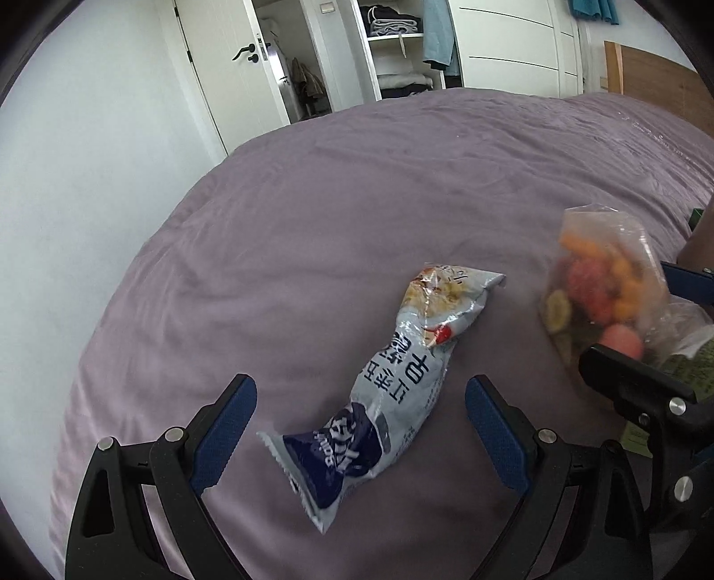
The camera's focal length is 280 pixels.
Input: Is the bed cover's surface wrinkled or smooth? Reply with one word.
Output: Wrinkled
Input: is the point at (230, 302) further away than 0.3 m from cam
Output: No.
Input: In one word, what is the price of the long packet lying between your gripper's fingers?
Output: Unknown
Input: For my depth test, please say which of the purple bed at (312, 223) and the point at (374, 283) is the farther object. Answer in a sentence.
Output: For the purple bed at (312, 223) versus the point at (374, 283), the deeper object is the purple bed at (312, 223).
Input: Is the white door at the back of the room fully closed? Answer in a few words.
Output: No, it's open.
